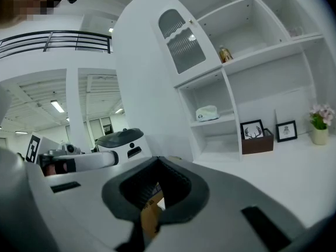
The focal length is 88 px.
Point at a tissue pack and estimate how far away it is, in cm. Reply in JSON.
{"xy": [207, 113], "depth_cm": 46.4}
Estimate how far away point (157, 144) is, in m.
1.16
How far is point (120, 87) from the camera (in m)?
1.66
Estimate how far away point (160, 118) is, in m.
1.03
